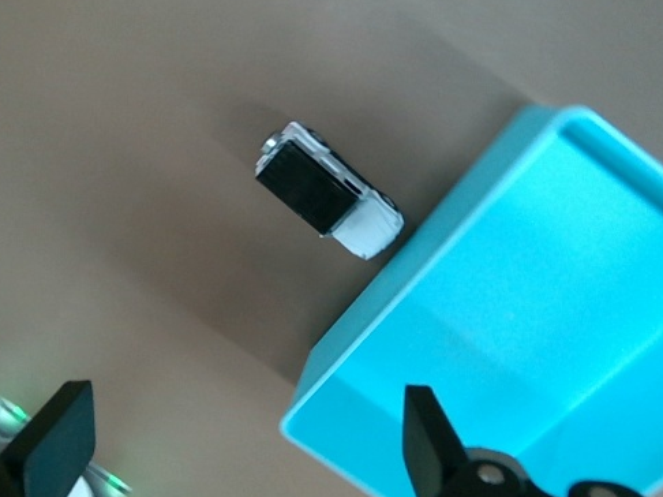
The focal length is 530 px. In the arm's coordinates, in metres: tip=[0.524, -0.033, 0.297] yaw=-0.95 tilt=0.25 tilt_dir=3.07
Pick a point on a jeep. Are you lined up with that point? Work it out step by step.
Jeep: pixel (330, 191)
Going straight down, the gripper lands at: (323, 186)
Error right in the picture ≈ 0.006 m
Error up in the picture ≈ -0.004 m
Picture right, in the arm's axes = (cos(yaw), sin(yaw)) = (cos(-0.95), sin(-0.95)) = (0.582, -0.813)
Picture up, in the arm's axes = (-sin(yaw), cos(yaw)) = (0.813, 0.582)
Move = error right × picture right + error up × picture up = 0.006 × (0.582, -0.813) + (-0.004) × (0.813, 0.582) = (0.000, -0.007) m
Goal = tip + move = (0.524, -0.033) + (0.000, -0.007) = (0.524, -0.040) m
Distance to move = √(0.000² + (-0.007)²) = 0.007 m
Lined up (within 0.02 m)? 0.007 < 0.02, so yes
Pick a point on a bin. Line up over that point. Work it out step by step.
Bin: pixel (557, 314)
Going straight down, the gripper lands at: (323, 186)
Error right in the picture ≈ 0.200 m
Error up in the picture ≈ -0.124 m
Picture right, in the arm's axes = (cos(yaw), sin(yaw)) = (cos(-0.95), sin(-0.95)) = (0.582, -0.813)
Picture up, in the arm's axes = (-sin(yaw), cos(yaw)) = (0.813, 0.582)
Move = error right × picture right + error up × picture up = 0.200 × (0.582, -0.813) + (-0.124) × (0.813, 0.582) = (0.016, -0.235) m
Goal = tip + move = (0.524, -0.033) + (0.016, -0.235) = (0.540, -0.268) m
Distance to move = √(0.016² + (-0.235)²) = 0.236 m
Lined up already (within 0.02 m)? 0.236 ≥ 0.02, so no
